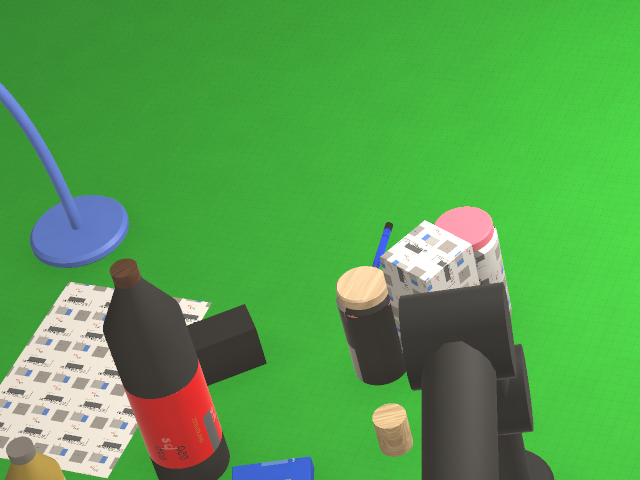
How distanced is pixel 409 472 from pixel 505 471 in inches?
7.00

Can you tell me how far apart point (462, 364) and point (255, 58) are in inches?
45.36

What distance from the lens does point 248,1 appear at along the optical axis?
9.918 ft

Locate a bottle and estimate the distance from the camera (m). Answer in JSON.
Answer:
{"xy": [163, 379], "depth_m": 2.187}

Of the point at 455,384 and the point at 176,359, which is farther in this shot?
the point at 176,359

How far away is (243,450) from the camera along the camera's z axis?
2.336 meters

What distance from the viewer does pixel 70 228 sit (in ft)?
8.776

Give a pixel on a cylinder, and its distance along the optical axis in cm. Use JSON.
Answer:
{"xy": [392, 430], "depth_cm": 225.3}

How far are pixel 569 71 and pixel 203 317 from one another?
0.625 m

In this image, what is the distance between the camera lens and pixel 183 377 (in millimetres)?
2201

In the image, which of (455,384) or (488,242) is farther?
(488,242)

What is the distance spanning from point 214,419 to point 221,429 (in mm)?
35

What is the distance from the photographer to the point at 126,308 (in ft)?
7.035

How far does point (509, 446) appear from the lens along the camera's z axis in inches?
82.39

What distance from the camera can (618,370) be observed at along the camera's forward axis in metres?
2.312

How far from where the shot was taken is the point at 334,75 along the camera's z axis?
2842mm

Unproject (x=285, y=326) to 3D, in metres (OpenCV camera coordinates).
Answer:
(-0.042, 0.106, 2.478)

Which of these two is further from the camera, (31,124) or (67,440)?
(31,124)

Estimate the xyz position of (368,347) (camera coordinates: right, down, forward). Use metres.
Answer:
(0.056, 0.124, 2.321)
